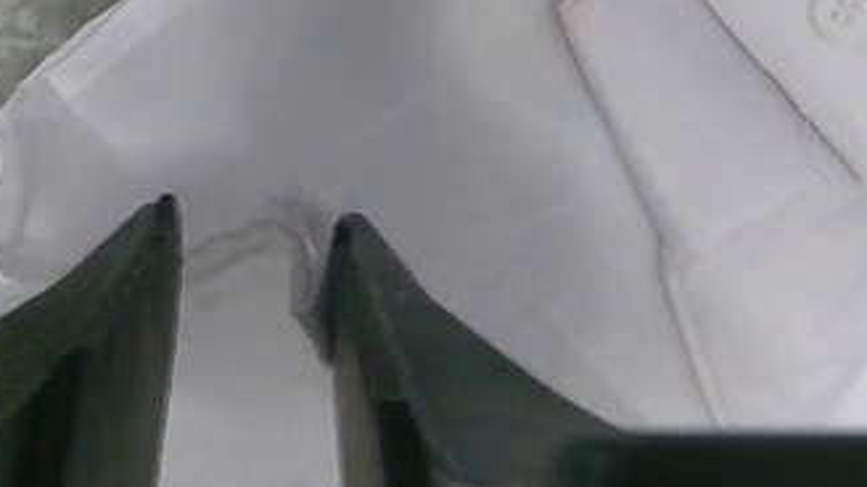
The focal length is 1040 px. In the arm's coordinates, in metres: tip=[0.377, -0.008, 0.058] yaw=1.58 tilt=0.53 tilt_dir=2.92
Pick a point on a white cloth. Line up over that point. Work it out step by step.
White cloth: pixel (701, 252)
Where the gripper would land: (236, 131)
Error right in the image: about 0.088 m
Error up in the image: about -0.026 m
Image right, in the arm's axes = (cos(yaw), sin(yaw)) = (cos(1.58), sin(1.58)) = (-0.009, 1.000)
Image up, in the arm's axes = (-sin(yaw), cos(yaw)) = (-1.000, -0.009)
Move = error right * image right + error up * image up = 0.088 * (-0.009, 1.000) + (-0.026) * (-1.000, -0.009) = (0.025, 0.088) m
New position = tip + move = (0.377, -0.008) + (0.025, 0.088) = (0.402, 0.080) m
Distance to move = sqrt(0.025^2 + 0.088^2) = 0.091 m
Already lined up (within 0.02 m)? 0.091 >= 0.02, so no
